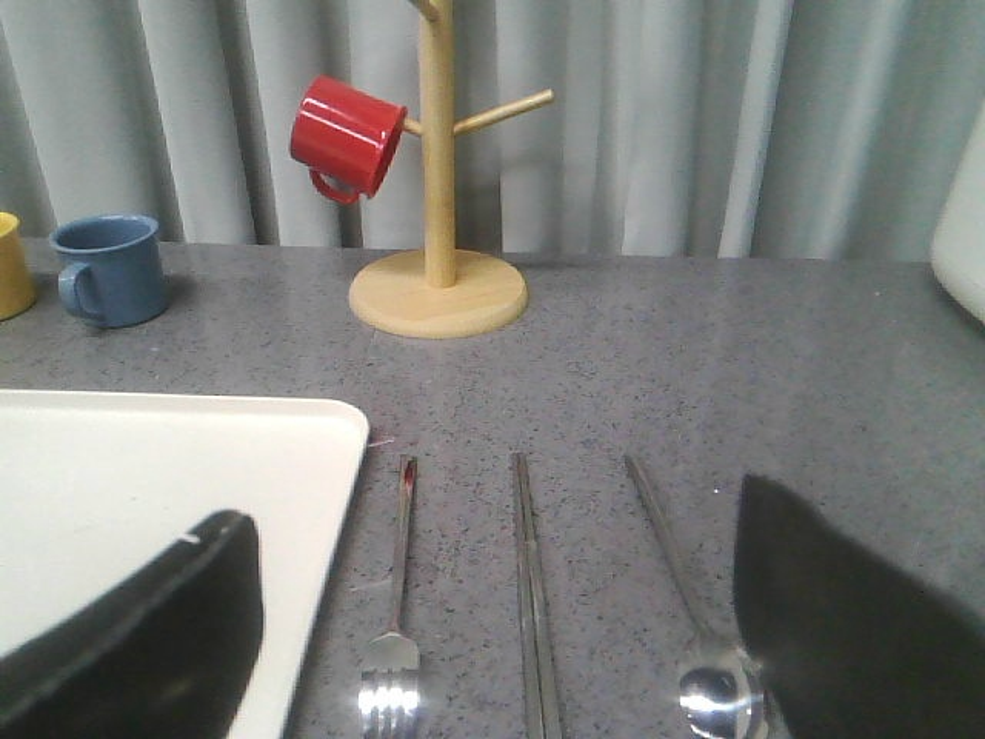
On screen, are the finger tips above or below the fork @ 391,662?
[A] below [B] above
B

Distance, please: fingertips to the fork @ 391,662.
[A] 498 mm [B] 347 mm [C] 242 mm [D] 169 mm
C

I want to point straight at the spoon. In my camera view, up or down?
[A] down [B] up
A

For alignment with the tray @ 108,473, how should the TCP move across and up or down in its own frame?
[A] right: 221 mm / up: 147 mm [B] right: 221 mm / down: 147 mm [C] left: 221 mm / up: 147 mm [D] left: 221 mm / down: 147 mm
D

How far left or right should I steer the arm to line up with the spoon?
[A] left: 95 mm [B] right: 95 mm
B

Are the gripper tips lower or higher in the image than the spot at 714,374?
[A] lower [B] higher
A

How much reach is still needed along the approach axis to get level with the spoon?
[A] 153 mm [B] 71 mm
A

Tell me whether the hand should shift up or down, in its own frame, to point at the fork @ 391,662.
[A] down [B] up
A

